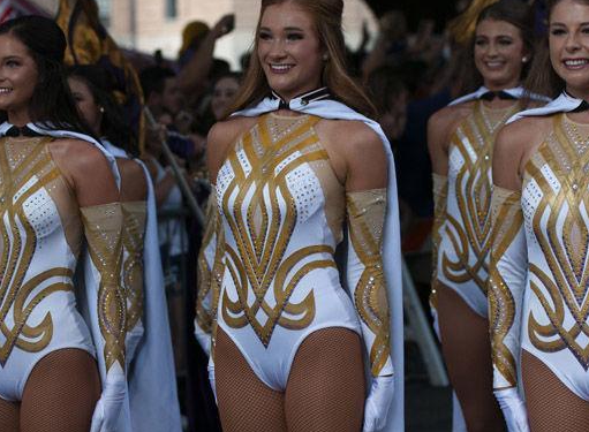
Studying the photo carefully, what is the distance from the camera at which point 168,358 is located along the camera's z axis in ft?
20.0

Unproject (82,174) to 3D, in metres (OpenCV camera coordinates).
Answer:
(-0.72, -0.14, 5.38)

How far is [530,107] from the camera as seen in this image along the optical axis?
5530 millimetres

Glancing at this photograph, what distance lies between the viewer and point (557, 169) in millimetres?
4934

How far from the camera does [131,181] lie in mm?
6849

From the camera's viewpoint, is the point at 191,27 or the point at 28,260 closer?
the point at 28,260

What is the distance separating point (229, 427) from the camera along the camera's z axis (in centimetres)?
505

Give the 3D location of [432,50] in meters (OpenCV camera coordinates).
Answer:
(1.29, -1.55, 14.75)

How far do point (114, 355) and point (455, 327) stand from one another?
203 cm

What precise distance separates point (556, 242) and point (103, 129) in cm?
289

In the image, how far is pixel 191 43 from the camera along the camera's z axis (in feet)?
42.5

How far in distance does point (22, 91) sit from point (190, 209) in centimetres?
358

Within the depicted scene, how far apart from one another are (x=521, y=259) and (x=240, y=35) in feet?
167

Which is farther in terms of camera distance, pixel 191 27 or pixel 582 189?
pixel 191 27

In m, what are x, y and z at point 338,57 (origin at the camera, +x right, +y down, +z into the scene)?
(0.14, -0.52, 5.22)

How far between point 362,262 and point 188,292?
13.5ft

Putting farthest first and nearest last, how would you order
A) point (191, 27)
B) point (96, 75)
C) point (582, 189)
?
1. point (191, 27)
2. point (96, 75)
3. point (582, 189)

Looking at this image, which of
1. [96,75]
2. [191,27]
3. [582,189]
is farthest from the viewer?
[191,27]

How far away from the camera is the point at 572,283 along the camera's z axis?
16.0 feet

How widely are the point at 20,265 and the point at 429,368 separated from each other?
636 centimetres

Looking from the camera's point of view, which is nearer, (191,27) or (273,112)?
(273,112)

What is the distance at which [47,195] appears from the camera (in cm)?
533

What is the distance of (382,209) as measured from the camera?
508 cm
